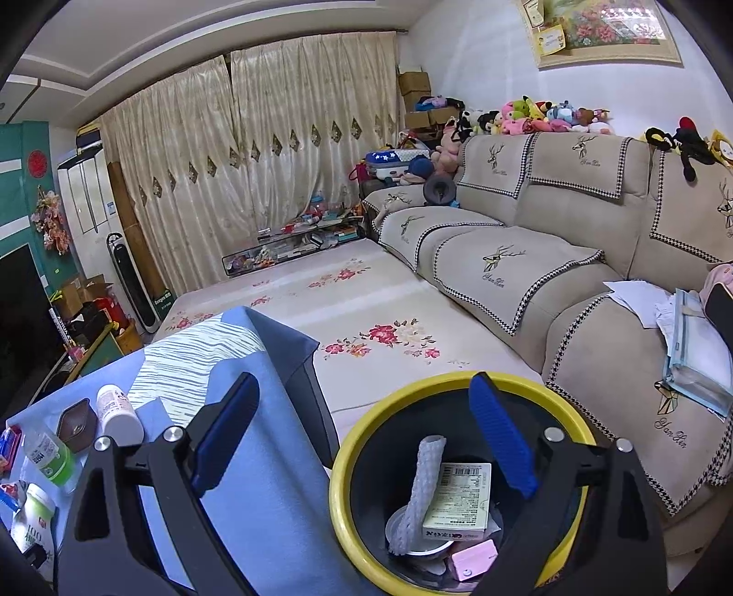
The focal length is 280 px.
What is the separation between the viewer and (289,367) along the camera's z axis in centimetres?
41.7

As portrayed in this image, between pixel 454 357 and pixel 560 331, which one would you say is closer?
pixel 560 331

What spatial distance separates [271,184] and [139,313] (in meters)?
1.72

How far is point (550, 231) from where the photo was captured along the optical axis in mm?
1149

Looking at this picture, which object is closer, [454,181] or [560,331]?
[560,331]

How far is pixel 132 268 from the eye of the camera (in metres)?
1.79

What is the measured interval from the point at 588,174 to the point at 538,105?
0.66 metres

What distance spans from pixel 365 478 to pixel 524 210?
155.8 centimetres

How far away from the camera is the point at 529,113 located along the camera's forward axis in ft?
4.06

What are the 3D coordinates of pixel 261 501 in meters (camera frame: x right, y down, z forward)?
(-0.071, 0.140, 0.151)

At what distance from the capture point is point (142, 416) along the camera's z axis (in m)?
0.23

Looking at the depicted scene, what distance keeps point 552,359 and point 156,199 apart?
10.352 ft

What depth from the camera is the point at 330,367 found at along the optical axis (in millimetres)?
1073

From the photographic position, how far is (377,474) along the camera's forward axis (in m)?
0.26

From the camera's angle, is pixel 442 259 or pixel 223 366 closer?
pixel 223 366

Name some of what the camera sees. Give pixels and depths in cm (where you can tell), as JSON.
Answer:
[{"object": "beige sofa", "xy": [527, 275], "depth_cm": 82.2}, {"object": "yellow-rimmed trash bin", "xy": [341, 463], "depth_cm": 21.5}, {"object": "small brown tray", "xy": [78, 423]}, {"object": "white carton", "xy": [457, 502]}]

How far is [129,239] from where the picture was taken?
75.48 inches

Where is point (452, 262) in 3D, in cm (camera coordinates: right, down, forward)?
(39.1, -17.0, 118.2)
